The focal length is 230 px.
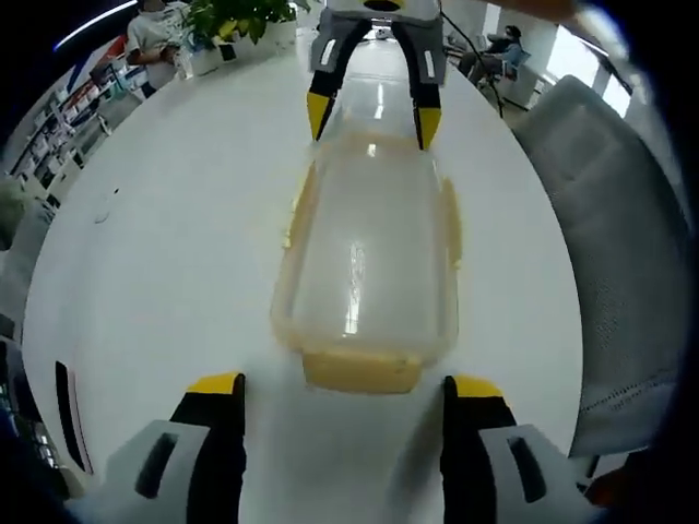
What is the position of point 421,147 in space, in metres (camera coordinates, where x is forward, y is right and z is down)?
(0.188, 0.070, -0.115)

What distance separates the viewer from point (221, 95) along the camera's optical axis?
306 millimetres

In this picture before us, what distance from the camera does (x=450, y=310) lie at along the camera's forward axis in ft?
0.437

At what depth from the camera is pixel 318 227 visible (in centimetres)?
15.8

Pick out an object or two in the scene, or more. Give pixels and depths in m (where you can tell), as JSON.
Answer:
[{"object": "grey chair", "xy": [612, 217]}, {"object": "seated person", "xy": [149, 38]}, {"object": "clear plastic food container", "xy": [366, 255]}, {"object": "white table", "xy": [165, 239], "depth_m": 0.163}]

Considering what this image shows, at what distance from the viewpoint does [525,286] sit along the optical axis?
0.451 ft

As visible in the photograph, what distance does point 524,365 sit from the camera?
11.5 cm

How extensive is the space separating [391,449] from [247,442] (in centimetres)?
8.6

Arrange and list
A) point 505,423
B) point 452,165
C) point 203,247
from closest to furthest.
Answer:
point 505,423 → point 203,247 → point 452,165

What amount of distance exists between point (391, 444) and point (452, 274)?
0.374 ft

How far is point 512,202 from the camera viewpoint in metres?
0.171

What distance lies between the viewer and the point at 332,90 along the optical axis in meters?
0.149

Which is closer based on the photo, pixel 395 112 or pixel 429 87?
pixel 429 87

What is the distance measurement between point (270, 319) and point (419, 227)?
4.64 inches

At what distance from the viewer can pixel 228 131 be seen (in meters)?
0.229

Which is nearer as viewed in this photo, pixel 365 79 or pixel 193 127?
pixel 193 127

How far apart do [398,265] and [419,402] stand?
0.085 m

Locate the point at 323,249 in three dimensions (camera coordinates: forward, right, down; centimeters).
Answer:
(15.1, -1.5, -1.4)
